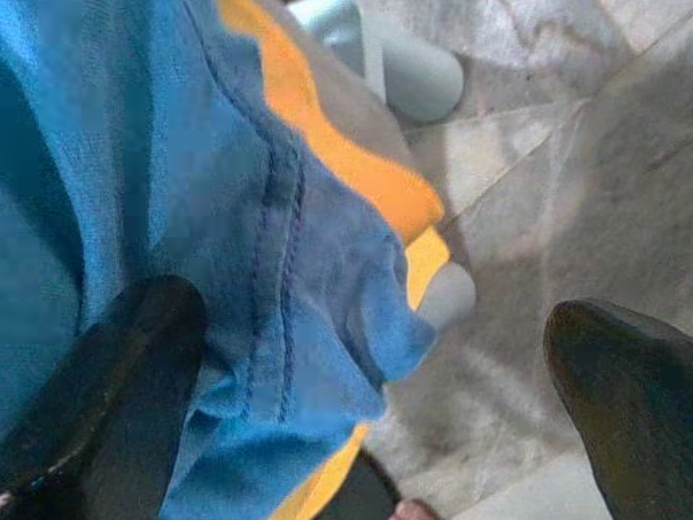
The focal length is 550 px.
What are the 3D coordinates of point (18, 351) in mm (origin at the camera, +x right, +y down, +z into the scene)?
(-50, 14, 81)

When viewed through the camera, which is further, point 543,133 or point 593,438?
point 543,133

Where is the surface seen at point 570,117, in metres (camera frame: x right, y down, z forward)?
(0.261, -0.166, 0.630)

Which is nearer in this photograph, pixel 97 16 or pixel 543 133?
pixel 97 16

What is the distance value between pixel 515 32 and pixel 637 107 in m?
0.165

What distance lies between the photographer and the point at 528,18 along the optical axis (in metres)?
0.638

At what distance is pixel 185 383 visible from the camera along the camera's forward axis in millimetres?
89

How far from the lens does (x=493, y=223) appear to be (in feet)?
2.203

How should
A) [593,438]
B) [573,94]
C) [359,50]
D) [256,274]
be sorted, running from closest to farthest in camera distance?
[593,438] → [256,274] → [359,50] → [573,94]

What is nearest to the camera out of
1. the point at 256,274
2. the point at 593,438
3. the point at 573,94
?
the point at 593,438

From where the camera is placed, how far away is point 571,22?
0.623m

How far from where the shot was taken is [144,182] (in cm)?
9.4

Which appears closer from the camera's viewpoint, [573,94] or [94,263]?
[94,263]

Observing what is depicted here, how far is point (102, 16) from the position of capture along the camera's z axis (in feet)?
0.288

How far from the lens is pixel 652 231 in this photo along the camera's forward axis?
1.998 feet

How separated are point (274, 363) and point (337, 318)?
2.6 cm

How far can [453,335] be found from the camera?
704 millimetres

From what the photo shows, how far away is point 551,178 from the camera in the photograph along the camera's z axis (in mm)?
643

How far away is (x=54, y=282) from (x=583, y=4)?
2.241 ft

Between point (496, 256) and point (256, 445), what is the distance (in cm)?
59.5

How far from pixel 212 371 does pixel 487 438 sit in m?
0.674

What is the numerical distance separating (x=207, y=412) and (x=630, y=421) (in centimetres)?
7.2

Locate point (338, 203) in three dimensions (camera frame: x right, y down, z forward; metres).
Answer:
(-0.002, -0.013, 0.127)
